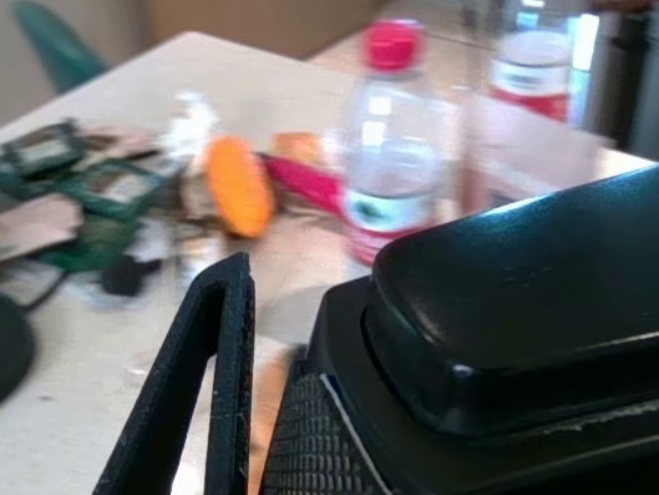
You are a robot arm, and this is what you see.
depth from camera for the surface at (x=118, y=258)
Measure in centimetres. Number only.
63.5
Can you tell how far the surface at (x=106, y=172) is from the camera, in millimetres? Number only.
747
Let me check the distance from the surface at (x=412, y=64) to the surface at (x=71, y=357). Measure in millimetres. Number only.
313
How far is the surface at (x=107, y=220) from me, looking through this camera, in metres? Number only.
0.688
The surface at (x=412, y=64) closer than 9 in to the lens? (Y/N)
N.
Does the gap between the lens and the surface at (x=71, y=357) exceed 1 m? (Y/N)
N.
